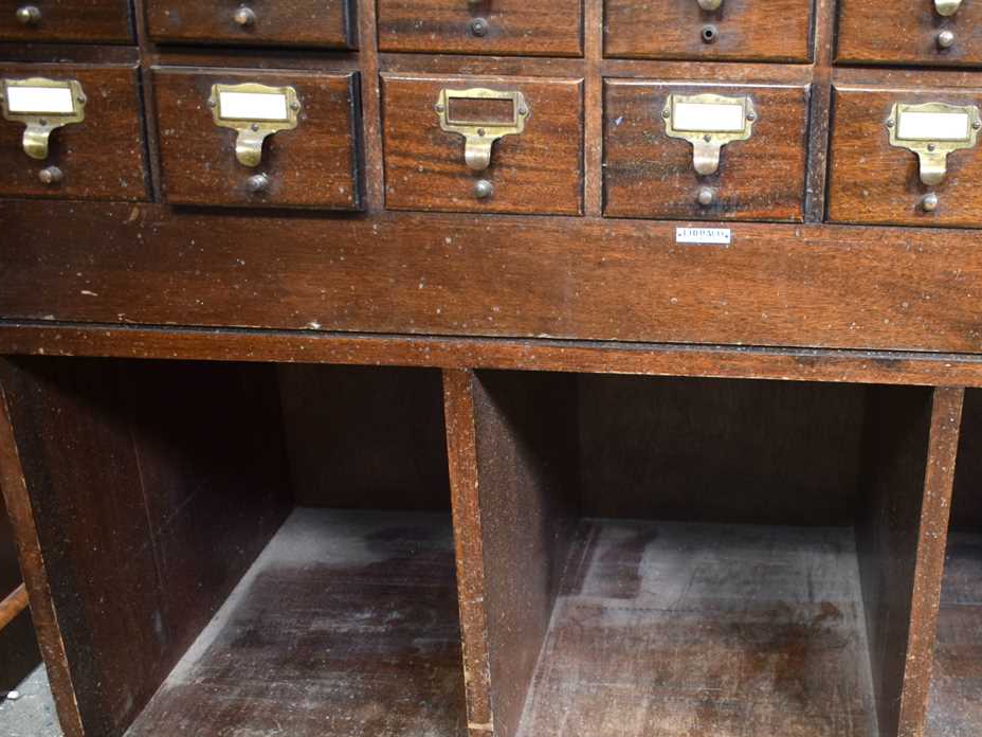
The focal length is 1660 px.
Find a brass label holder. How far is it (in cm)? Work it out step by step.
Location: (932, 133)
Edge pixels: (888, 133), (980, 129)
Span in pixels = sqrt((980 - 888)**2 + (133 - 129)**2) = 92 px
True span ~ 6.5 cm
Depth = focal length * true span / span in pixels = 1660 * 6.5 / 92 = 117.3 cm
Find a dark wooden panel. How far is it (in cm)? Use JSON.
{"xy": [713, 285], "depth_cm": 122.0}
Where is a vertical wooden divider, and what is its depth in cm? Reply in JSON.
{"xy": [904, 562], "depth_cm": 135.6}
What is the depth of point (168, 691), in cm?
152.7
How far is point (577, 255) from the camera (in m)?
1.215
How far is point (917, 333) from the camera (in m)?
1.224
